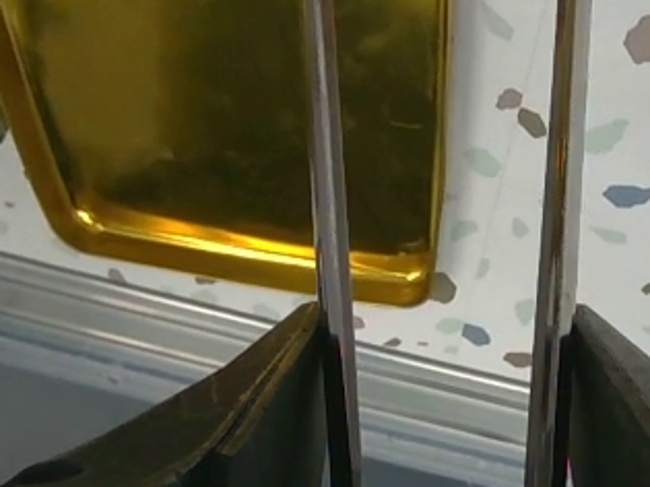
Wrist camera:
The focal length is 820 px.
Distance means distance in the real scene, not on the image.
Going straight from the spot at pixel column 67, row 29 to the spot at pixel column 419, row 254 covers 16.2 cm.
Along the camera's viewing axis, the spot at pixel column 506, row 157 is 30.0 cm out.
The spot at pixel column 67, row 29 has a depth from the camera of 32.1 cm.
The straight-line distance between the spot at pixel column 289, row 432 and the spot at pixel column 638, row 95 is 20.7 cm.
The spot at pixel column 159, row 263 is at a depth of 38.1 cm.
